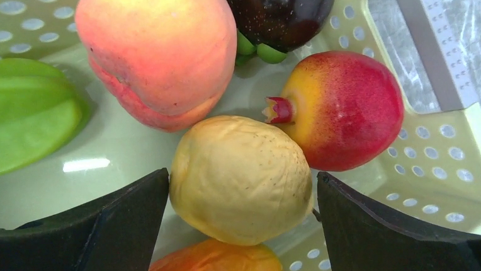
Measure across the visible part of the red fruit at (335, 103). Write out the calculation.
Real size ≈ 6.9 cm
Endpoints: (297, 64), (382, 151)
Size in the image = sqrt((382 - 297)^2 + (151 - 64)^2) = 122 px
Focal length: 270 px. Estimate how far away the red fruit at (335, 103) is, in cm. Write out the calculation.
Distance = focal length * real size / size in the image = 270 * 6.9 / 122 = 15.3 cm
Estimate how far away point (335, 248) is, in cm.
11.6
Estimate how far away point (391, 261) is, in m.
0.069
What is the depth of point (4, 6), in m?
0.111
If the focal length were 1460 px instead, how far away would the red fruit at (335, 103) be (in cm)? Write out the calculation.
Distance = focal length * real size / size in the image = 1460 * 6.9 / 122 = 82.6 cm
